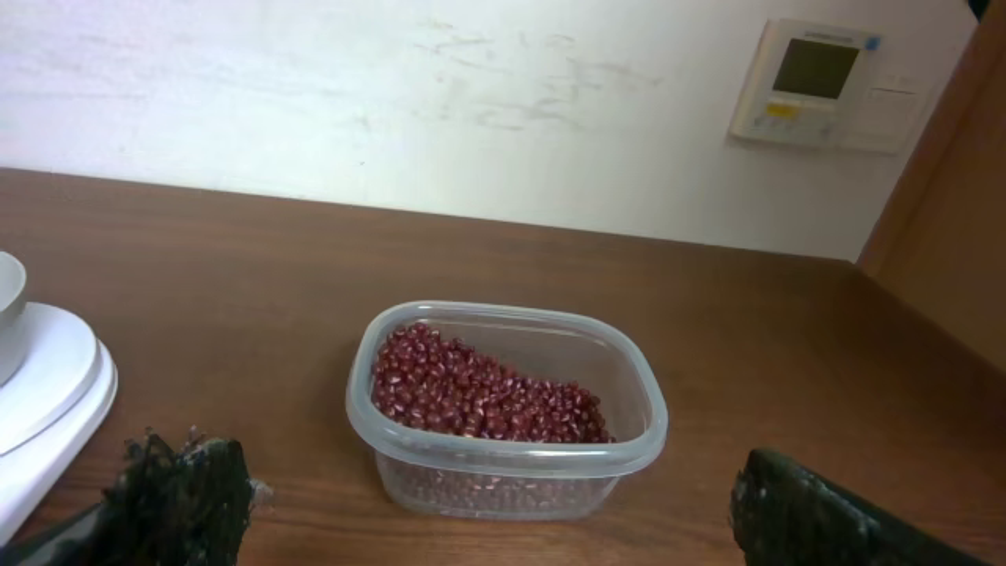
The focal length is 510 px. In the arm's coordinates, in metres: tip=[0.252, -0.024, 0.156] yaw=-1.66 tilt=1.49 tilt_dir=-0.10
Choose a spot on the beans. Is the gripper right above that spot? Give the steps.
Beans: at (480, 390)
Spot straight below the gripper: below the picture
Error right in the picture: about 0.002 m
Error up in the picture: about 0.145 m
Picture right, in the arm's axes = (cos(yaw), sin(yaw)) = (cos(-1.66), sin(-1.66)) = (-0.089, -0.996)
Picture up, in the arm's axes = (-sin(yaw), cos(yaw)) = (0.996, -0.089)
Move = error right * picture right + error up * picture up = 0.002 * (-0.089, -0.996) + 0.145 * (0.996, -0.089) = (0.144, -0.015) m
New position = tip + move = (0.252, -0.024) + (0.144, -0.015) = (0.396, -0.039) m
Length of the move = sqrt(0.144^2 + (-0.015)^2) = 0.145 m
Lined up (within 0.02 m)? 0.145 >= 0.02, so no
